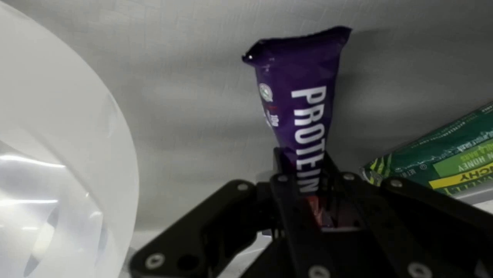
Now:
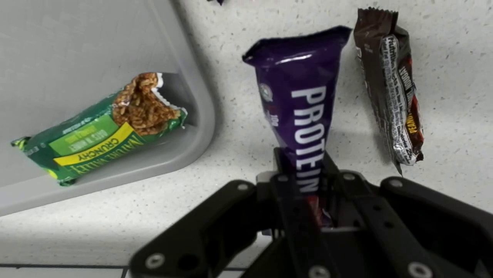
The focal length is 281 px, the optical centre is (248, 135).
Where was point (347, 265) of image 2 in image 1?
on the gripper
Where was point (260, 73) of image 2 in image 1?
on the gripper
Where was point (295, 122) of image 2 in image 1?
moved
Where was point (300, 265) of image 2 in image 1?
on the gripper
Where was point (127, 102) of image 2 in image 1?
out of view
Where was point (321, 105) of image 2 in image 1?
on the gripper
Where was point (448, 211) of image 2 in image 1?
on the gripper
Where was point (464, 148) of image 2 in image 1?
out of view
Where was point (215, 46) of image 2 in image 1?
out of view
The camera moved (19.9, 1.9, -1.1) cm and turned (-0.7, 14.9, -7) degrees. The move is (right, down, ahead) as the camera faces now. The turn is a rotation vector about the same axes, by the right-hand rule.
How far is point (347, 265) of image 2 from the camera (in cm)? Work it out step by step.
Same point in image 1: it moves with the camera, so can't triangulate
Depth ≈ 8.1 cm
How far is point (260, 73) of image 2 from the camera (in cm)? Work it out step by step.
Same point in image 1: it moves with the camera, so can't triangulate
Depth ≈ 11.5 cm
